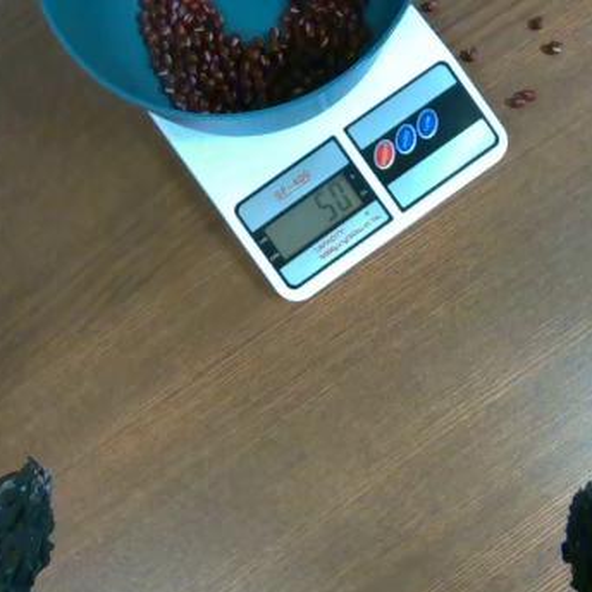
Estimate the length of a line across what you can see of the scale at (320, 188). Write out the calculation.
Physical size ≈ 15.3 cm
Edge pixels: (222, 213), (449, 51)
Size in the image = √((449 - 222)² + (213 - 51)²) = 279 px
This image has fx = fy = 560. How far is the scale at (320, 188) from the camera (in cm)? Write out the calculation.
Depth = focal length × physical size / size in the image = 560 × 15.3 / 279 = 30.7 cm
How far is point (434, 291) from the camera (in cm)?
31.6
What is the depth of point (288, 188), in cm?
30.2
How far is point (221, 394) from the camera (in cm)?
31.5
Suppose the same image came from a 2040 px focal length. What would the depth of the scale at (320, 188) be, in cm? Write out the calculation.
Depth = focal length × physical size / size in the image = 2040 × 15.3 / 279 = 111.9 cm
